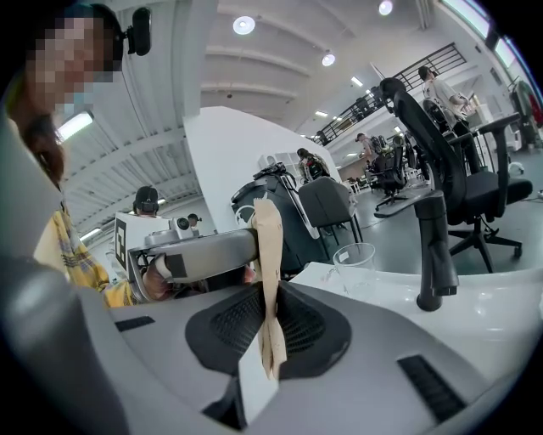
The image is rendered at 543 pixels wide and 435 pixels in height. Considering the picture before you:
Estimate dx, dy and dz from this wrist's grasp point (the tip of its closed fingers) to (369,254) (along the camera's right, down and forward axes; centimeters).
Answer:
(19.3, 1.6, 10.2)

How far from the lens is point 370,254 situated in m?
0.205

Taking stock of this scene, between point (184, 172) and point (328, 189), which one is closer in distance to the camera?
point (328, 189)

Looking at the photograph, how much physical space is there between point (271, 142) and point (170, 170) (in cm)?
253.7

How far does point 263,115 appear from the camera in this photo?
527.4 centimetres

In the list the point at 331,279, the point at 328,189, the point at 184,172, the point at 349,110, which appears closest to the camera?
the point at 331,279

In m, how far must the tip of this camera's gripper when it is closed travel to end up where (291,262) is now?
1.078

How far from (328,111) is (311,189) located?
653.2cm

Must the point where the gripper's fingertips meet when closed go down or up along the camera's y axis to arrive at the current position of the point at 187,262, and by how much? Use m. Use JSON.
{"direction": "up", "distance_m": 0.021}

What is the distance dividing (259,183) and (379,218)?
191.1 cm

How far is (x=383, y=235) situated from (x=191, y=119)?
2.828 metres

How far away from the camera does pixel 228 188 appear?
1.527 metres

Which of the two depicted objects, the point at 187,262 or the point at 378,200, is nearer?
the point at 187,262

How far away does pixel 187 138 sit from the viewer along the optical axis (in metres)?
1.239

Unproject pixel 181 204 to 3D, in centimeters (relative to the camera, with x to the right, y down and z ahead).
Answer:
(-317.8, -49.1, 388.2)

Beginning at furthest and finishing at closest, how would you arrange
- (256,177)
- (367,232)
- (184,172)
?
1. (184,172)
2. (367,232)
3. (256,177)

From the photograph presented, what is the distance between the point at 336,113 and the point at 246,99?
4.082m

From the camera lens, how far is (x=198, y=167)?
4.374 ft

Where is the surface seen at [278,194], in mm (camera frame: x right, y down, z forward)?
(54, -226, 1177)

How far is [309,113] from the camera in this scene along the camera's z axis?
5.010 m

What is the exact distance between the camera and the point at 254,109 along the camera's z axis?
4.771m

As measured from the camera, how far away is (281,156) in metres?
2.676

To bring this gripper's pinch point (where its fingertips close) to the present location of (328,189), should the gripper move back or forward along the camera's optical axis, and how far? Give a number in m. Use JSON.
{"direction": "forward", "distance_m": 0.852}

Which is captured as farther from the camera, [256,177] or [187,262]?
[256,177]

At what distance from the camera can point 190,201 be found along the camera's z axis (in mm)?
4037

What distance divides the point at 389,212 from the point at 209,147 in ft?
9.177

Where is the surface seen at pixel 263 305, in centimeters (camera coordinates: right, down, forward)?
(-0.8, 7.0, 9.1)
